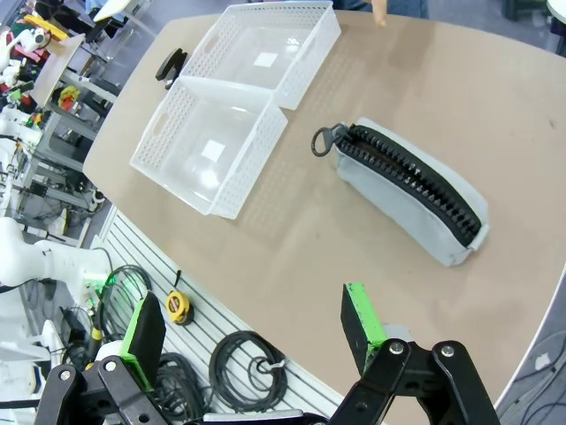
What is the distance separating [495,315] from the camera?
31.5 centimetres

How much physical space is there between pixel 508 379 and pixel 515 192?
0.23 meters

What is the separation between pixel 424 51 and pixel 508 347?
0.47m

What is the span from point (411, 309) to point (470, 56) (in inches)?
16.16

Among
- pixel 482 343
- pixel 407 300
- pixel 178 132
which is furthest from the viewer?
pixel 178 132

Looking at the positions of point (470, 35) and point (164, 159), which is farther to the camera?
point (164, 159)

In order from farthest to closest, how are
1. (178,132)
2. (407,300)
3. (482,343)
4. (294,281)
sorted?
(178,132)
(294,281)
(407,300)
(482,343)

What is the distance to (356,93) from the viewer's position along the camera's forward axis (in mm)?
517

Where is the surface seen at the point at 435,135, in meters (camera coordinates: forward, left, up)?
(0.436, -0.237, 0.131)

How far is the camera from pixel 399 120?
473mm

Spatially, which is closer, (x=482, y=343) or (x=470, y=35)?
(x=482, y=343)

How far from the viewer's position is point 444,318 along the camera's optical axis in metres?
0.36

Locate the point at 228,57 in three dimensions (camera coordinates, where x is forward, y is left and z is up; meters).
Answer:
(0.657, 0.112, 0.368)

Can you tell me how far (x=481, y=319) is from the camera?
1.073 ft

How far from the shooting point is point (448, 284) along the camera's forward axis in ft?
1.22

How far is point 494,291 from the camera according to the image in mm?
325

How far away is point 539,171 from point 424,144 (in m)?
0.18

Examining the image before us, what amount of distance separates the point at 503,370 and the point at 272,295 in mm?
363

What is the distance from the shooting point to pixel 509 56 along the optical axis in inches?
14.55

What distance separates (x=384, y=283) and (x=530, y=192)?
238 millimetres

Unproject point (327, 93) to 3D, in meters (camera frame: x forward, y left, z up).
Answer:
(0.542, -0.088, 0.229)

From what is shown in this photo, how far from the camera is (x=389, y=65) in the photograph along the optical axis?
49.2 centimetres
